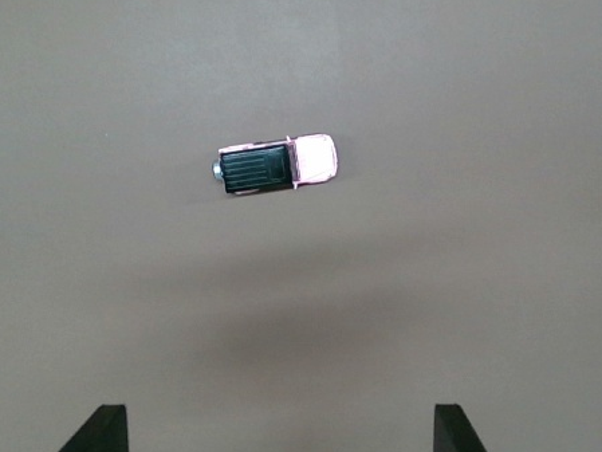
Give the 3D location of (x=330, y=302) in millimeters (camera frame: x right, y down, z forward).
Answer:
(35, 90, 616)

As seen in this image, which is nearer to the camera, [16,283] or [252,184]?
[252,184]

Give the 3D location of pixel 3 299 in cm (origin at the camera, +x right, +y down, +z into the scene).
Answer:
(-34.4, 8.5, 60.9)

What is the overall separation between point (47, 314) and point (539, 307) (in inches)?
23.02

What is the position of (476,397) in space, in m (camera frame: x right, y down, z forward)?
(0.218, 0.213, 0.640)

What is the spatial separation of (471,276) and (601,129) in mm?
226

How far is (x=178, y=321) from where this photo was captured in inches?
24.29

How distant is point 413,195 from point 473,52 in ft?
0.56

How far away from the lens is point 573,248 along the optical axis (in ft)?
2.00

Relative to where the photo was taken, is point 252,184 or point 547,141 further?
point 547,141

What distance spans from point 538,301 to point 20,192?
0.61 metres

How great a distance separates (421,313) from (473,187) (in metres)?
0.16

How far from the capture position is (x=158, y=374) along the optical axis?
0.63 meters

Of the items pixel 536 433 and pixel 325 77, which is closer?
pixel 325 77

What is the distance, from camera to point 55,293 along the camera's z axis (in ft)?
2.00

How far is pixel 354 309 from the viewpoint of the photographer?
2.027 ft

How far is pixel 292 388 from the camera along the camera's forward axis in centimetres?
63.4

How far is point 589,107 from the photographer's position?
1.902ft

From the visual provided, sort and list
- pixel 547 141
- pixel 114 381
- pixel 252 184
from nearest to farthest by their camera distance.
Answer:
pixel 252 184
pixel 547 141
pixel 114 381

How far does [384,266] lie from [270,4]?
12.55 inches

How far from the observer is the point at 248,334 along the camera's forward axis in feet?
2.04

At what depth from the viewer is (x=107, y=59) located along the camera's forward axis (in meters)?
0.56

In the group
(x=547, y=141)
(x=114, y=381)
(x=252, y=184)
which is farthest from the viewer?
(x=114, y=381)
